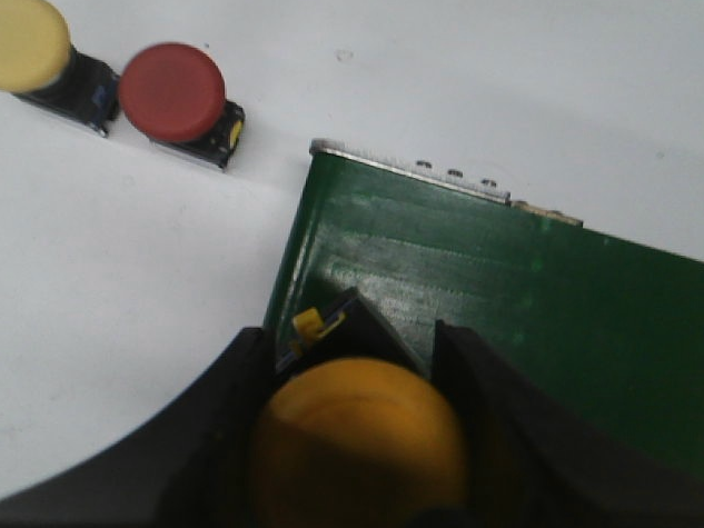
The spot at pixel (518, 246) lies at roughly 218 mm from the camera.
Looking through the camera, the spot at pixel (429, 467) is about 93 mm away.
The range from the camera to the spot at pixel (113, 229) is 269 mm.
